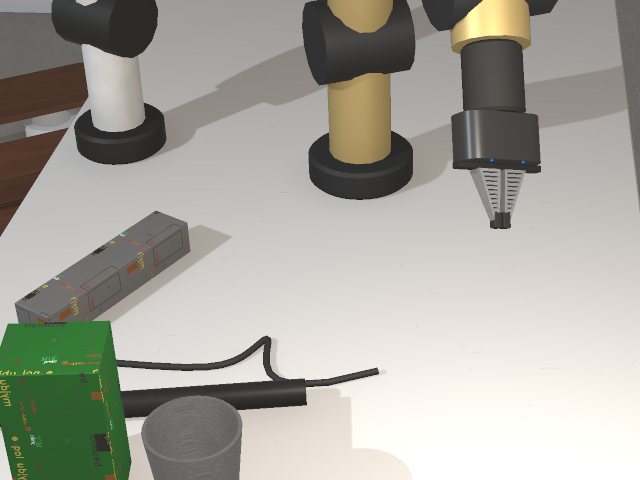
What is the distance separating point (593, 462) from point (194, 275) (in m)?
0.483

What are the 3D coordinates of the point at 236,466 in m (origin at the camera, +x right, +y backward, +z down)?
(-0.066, -1.052, 0.179)

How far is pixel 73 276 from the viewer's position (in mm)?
1355

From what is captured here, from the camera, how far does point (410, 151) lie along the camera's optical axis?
1561 mm

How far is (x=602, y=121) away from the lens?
1.678m

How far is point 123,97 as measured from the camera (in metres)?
1.606

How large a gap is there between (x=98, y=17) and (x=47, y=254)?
283mm

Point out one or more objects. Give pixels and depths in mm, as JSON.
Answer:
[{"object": "box", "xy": [108, 272], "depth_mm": 1359}]

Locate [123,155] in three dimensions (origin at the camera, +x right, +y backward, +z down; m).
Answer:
(-0.239, -1.620, -0.103)

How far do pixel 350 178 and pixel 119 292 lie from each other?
30.8 cm

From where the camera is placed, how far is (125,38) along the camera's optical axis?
1552 mm

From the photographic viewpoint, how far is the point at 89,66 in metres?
1.590

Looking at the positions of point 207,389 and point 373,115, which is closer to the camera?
point 207,389

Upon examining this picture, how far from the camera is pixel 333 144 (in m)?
1.544

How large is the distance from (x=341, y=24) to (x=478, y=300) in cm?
33.6

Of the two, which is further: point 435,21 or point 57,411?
point 435,21

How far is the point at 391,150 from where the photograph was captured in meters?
1.562

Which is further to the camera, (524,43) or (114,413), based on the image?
(524,43)
